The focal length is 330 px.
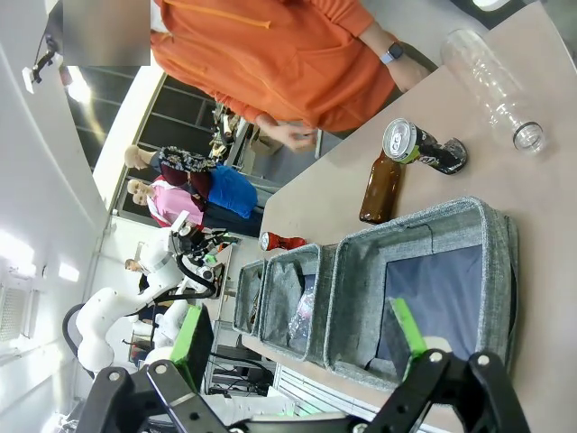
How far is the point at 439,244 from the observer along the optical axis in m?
0.431

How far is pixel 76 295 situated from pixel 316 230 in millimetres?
4784

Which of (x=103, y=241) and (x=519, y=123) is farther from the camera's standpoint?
(x=103, y=241)

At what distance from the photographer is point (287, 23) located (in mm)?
627

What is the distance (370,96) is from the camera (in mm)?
782

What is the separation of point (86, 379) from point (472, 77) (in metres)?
5.905

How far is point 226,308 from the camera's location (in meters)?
2.389

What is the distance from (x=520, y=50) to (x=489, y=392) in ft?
1.604

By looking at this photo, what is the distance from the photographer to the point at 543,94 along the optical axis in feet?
1.010

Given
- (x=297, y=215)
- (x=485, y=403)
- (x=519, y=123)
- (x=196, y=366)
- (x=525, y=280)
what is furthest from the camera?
(x=297, y=215)

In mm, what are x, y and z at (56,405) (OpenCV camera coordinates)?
(-3182, 2492, 3146)

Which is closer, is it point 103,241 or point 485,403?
point 485,403

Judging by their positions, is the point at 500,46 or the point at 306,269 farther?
the point at 306,269

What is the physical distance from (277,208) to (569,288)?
1026 millimetres

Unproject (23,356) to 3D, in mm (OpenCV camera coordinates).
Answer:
(-2671, 1346, 2308)

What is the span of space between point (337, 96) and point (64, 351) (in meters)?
4.910

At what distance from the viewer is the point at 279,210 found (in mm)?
1170

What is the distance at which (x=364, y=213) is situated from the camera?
574 mm

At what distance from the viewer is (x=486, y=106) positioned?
1.305 feet

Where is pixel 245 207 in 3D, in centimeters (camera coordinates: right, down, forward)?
(-33.3, -11.5, 249.2)

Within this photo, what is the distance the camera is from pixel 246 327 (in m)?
1.054

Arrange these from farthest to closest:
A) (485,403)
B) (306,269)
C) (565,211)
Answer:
1. (306,269)
2. (565,211)
3. (485,403)

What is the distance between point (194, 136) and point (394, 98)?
549.9cm
